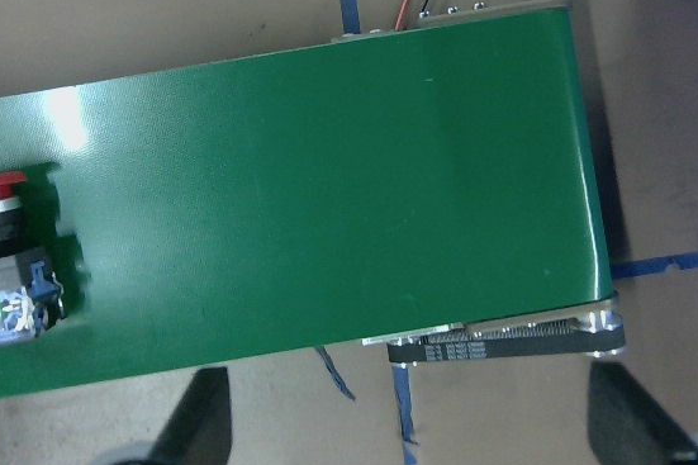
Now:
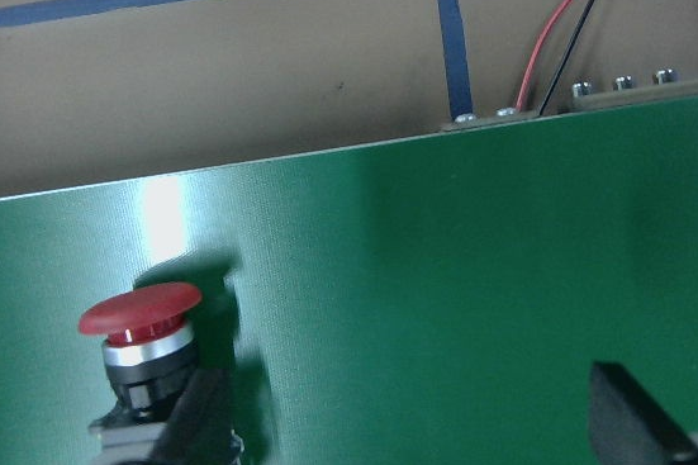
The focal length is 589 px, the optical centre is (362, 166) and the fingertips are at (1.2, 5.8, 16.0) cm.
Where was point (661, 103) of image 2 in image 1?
[474, 22]
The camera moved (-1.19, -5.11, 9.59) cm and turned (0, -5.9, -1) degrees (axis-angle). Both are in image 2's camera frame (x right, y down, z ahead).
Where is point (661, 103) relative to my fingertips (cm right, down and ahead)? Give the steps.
In image 1: (474, 22)
Lens distortion: small
With the camera's turn undone = (474, 22) rotated by (0, 5.9, 1) degrees = (541, 21)
Parallax in x = 541 - 661 = -120 px
Pixels from centre = 541 - 362 = 179 px
Depth = (focal length × move right - pixels from centre × move ahead) / parallax = (589 × (-1.19) - 179 × 9.59) / (-120) = (-700.91 - 1716.61) / (-120) = -2417.52 / (-120) = 20.1 cm
Right of the camera = (x - centre x) × depth / focal length = (661 - 362) × 20.1 / 589 = 10.2 cm
Down from the camera = (y - centre y) × depth / focal length = (103 - 166) × 20.1 / 589 = -2.1 cm
Offset = (right, down, depth) - fingertips = (10.2, -2.1, 20.1) - (1.2, 5.8, 16.0) = (9.0, -7.9, 4.1) cm
Between the fingers? no
